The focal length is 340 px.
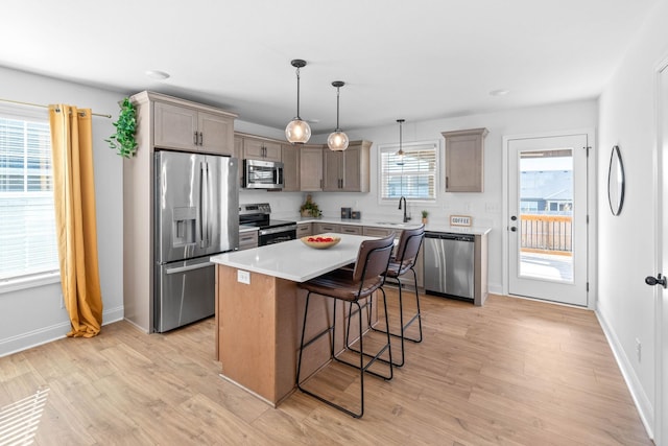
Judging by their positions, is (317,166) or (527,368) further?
(317,166)

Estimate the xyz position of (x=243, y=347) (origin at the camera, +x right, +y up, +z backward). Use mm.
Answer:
(-634, -872, -2369)

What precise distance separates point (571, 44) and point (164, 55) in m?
3.09

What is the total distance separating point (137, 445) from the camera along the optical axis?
1.86 metres

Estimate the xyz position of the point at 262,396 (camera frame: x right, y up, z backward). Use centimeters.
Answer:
(-48, -117, -227)

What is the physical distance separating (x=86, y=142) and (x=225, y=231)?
1.55 m

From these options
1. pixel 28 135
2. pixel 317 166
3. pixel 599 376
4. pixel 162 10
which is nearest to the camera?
pixel 162 10

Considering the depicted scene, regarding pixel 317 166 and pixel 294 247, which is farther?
pixel 317 166

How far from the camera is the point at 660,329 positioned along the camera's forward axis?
5.99 feet

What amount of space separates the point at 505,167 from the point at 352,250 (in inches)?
111

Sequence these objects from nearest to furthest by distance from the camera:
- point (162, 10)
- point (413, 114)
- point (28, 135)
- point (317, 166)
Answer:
point (162, 10) → point (28, 135) → point (413, 114) → point (317, 166)

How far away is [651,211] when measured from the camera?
195cm

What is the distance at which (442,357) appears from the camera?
2.85 meters

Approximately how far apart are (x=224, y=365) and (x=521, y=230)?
3.85m

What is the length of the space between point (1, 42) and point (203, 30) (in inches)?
58.8

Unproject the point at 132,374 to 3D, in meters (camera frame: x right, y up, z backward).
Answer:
(-1.55, -1.16, -2.59)

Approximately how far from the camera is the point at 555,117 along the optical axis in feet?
13.5

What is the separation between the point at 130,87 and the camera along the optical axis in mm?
3369

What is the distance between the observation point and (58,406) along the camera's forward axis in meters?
2.21

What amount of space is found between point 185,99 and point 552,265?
479cm

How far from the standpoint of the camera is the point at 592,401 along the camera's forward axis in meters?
2.23

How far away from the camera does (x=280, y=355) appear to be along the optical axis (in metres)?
2.23

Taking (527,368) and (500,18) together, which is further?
(527,368)
